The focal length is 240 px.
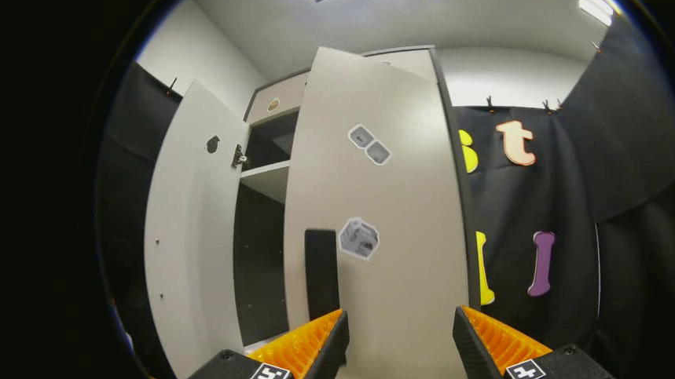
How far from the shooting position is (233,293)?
0.46 m

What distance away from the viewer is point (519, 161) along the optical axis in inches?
26.54

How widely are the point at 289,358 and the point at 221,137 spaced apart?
0.56 metres

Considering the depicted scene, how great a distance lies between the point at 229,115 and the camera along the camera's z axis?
531mm

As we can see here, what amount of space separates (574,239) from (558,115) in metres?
0.66

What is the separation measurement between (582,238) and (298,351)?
3.197 feet

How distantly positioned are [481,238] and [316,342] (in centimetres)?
72.7

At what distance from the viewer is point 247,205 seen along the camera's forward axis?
0.59 m

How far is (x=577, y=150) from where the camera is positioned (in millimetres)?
563

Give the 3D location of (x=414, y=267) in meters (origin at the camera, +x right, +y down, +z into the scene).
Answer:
(0.095, 0.110, 0.274)

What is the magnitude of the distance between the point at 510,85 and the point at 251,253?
1377mm

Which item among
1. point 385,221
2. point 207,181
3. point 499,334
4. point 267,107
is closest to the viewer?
point 499,334

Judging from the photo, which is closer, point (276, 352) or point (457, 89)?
point (276, 352)

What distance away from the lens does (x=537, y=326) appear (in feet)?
1.48

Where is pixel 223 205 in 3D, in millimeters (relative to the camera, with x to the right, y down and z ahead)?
(-271, 29, 504)

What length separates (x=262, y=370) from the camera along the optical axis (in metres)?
0.06

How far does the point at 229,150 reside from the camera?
54.0 cm

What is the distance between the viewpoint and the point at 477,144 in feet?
2.47

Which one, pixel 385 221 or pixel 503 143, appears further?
pixel 503 143

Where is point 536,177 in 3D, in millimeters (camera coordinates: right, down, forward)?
(699, -88, 635)

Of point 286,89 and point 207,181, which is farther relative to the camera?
point 286,89

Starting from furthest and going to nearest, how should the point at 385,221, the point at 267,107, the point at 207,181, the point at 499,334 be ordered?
1. the point at 267,107
2. the point at 207,181
3. the point at 385,221
4. the point at 499,334

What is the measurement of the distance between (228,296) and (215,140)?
0.40 metres
